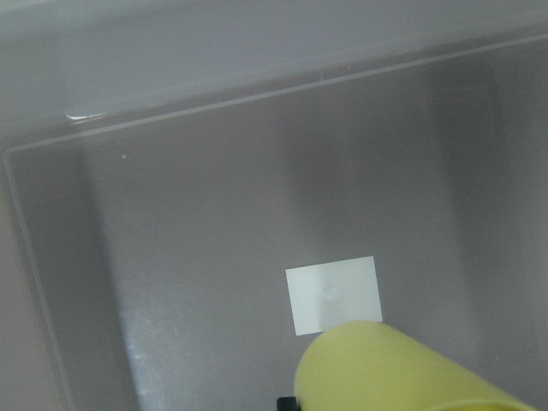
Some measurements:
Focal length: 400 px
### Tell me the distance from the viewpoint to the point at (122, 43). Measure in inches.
7.7in

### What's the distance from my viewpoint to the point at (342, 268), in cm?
20.2cm

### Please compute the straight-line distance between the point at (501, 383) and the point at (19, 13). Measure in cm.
30.8cm

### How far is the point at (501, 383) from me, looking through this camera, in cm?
20.8cm

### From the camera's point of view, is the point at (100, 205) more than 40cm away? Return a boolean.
false

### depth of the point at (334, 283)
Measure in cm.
20.3cm

